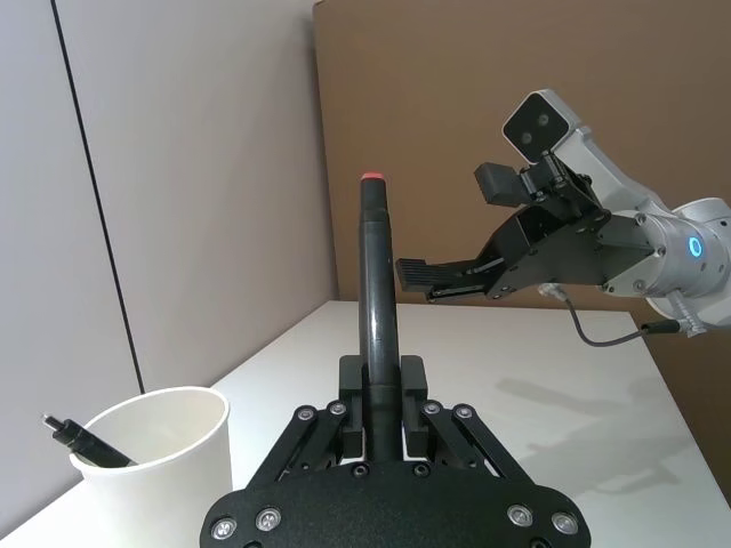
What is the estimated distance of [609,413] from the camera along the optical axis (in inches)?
17.75

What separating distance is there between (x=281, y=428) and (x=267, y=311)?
264 mm

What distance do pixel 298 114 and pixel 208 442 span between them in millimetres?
626

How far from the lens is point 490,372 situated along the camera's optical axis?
55.2cm

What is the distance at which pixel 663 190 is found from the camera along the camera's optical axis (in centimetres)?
63.4

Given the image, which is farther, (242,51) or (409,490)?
(242,51)

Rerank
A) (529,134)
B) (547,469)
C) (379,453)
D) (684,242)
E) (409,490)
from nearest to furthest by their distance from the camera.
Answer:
1. (409,490)
2. (379,453)
3. (684,242)
4. (529,134)
5. (547,469)

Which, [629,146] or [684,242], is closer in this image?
[684,242]

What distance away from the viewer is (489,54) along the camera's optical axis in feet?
2.186

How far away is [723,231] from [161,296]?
0.514 meters

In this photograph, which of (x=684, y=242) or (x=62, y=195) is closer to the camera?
(x=684, y=242)

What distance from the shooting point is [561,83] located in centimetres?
64.3

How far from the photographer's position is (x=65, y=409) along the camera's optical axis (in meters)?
0.393

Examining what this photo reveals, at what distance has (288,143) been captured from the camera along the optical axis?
73.1cm

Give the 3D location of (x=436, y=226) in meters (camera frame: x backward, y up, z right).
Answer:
(-0.778, 0.086, 0.125)

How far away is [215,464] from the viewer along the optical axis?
0.259 m

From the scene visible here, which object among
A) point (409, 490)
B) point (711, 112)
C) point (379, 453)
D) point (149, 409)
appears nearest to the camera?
point (409, 490)

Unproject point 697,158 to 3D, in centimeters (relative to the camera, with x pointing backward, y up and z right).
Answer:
(-60.8, 16.2, 45.5)

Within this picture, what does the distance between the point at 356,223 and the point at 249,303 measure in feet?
0.910

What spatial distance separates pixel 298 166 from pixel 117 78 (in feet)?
1.168

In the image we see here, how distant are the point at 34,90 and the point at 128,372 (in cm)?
26.8

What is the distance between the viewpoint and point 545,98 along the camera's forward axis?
0.330 metres

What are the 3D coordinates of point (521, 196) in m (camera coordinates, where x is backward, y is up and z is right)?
(-0.200, 0.035, 0.070)
